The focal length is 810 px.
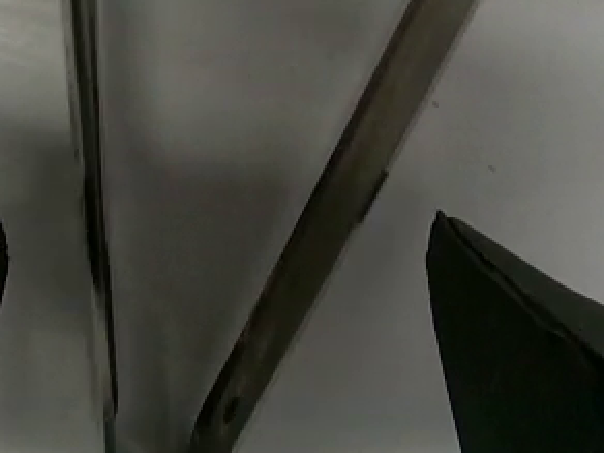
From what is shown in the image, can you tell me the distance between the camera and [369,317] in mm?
171

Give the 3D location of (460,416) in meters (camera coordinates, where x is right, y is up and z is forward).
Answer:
(0.025, -0.030, 0.133)

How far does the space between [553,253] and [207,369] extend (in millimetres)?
75

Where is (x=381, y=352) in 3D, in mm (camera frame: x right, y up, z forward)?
(17, -26, 176)

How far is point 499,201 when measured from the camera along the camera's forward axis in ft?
0.528

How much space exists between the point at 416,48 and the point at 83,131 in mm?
62

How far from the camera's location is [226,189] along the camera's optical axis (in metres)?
0.153

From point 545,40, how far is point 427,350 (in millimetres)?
70

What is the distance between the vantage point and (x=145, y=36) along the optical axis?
0.448 feet

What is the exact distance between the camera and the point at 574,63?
148 mm

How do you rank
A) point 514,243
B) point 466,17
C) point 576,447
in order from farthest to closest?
point 514,243, point 466,17, point 576,447

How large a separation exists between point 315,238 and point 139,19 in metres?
0.055

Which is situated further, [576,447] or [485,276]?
[485,276]

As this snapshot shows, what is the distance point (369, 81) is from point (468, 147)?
0.024m

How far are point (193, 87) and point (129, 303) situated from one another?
0.157ft

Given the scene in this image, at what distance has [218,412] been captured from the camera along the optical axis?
0.589 feet

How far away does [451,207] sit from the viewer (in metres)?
0.160

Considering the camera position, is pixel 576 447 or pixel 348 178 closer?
pixel 576 447

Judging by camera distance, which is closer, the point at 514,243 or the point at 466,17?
the point at 466,17

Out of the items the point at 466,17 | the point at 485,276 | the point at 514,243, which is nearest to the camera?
the point at 485,276

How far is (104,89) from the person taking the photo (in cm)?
14.0

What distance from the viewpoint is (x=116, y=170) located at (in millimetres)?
148

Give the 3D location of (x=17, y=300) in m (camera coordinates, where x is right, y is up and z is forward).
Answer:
(-0.057, -0.015, 0.160)
